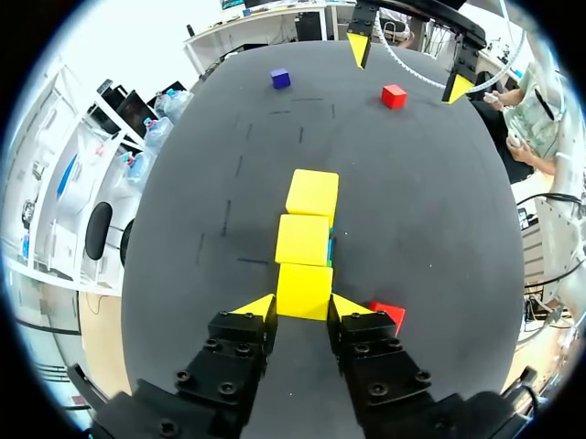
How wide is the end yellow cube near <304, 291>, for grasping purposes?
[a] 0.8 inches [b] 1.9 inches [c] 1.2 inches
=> [c]
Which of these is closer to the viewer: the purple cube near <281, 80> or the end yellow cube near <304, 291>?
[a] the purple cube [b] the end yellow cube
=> [b]
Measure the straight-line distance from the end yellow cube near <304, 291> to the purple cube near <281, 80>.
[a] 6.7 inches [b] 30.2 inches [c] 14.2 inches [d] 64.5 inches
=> [c]
